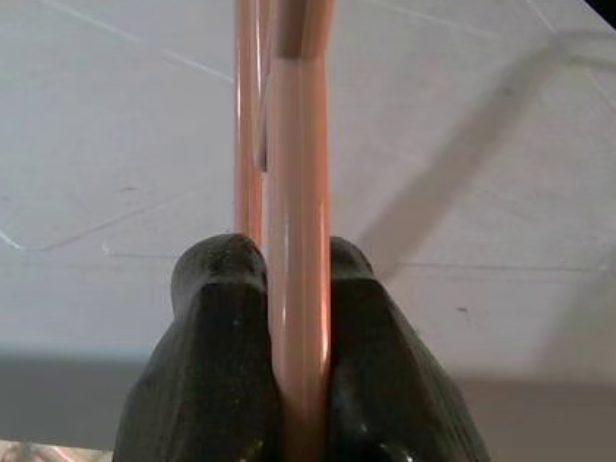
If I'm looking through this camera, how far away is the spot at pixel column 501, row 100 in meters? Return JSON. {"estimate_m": 0.229}
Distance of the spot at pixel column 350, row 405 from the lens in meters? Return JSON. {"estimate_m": 0.060}
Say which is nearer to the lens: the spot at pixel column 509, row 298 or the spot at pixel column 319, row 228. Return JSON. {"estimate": "spot at pixel column 319, row 228"}
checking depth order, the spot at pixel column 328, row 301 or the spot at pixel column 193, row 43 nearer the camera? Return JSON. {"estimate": "spot at pixel column 328, row 301"}
